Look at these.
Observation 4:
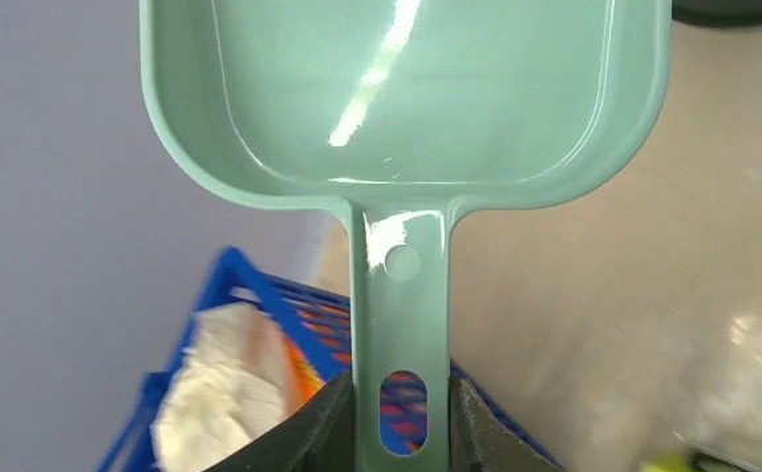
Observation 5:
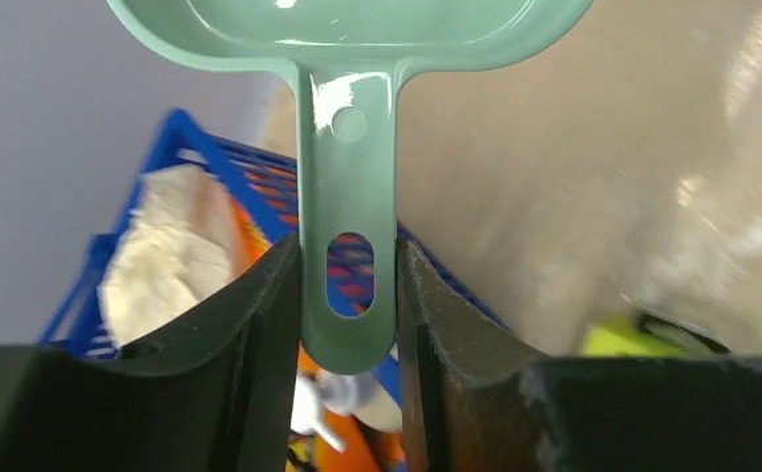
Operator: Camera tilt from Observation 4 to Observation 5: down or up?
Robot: down
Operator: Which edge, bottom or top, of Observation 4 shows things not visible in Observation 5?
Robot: top
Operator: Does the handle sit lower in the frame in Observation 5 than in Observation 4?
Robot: no
